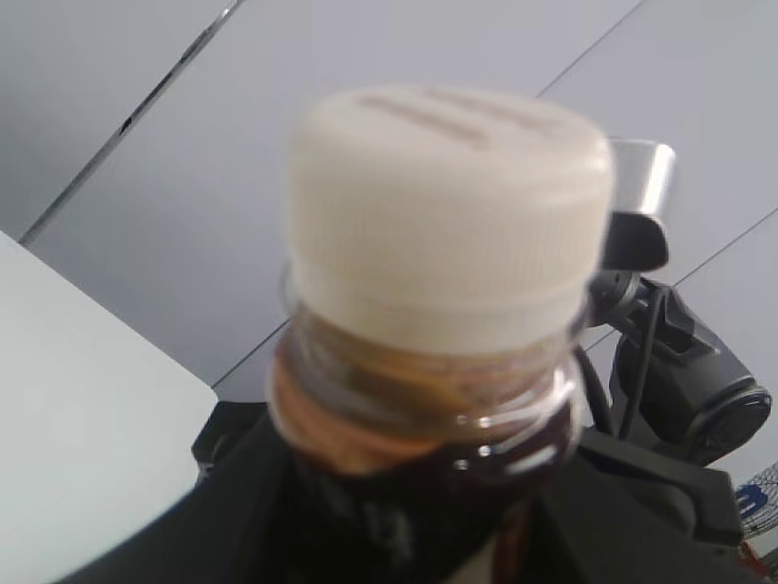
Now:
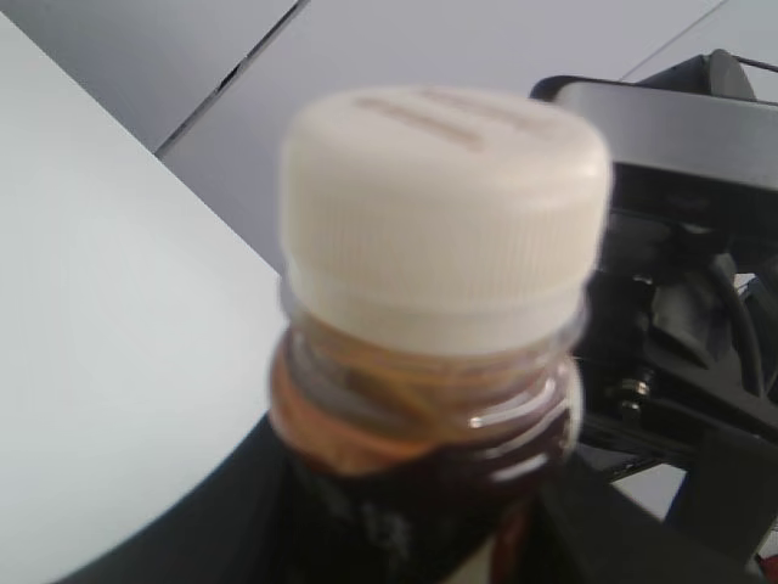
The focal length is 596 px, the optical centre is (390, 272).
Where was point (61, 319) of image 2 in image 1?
out of view
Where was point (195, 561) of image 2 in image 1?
on the gripper
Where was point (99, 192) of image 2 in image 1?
out of view
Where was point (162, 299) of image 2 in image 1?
[27, 400]
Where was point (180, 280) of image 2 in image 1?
[50, 375]
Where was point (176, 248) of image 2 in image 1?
[46, 340]
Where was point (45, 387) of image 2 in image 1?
out of view
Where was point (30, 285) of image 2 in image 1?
out of view
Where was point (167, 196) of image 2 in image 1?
[34, 283]
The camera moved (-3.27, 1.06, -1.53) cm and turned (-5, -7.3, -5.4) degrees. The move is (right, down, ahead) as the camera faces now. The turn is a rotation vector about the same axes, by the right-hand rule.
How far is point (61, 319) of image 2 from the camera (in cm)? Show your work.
Match in image 1: out of view, so can't triangulate
Estimated depth ≈ 49.5 cm
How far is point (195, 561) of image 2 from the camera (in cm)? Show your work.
Match in image 1: it moves with the camera, so can't triangulate
Estimated depth ≈ 6.4 cm
